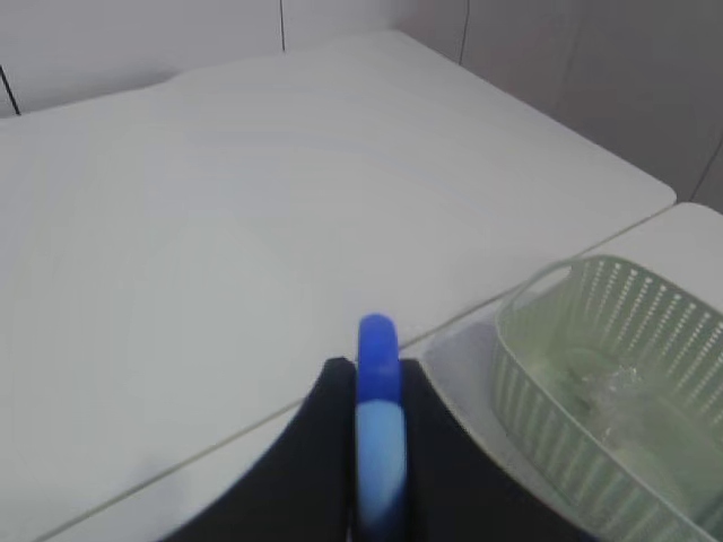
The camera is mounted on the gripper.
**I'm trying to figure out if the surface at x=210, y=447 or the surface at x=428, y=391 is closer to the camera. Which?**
The surface at x=428, y=391

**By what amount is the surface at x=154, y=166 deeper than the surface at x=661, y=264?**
9.2 centimeters

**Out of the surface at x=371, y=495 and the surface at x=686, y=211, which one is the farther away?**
The surface at x=686, y=211

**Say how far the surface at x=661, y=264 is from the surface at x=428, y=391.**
54.3 centimeters

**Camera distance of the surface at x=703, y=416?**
41.2 centimeters

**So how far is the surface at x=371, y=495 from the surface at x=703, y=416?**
42.0 centimeters

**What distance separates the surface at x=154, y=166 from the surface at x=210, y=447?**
37.6 centimeters

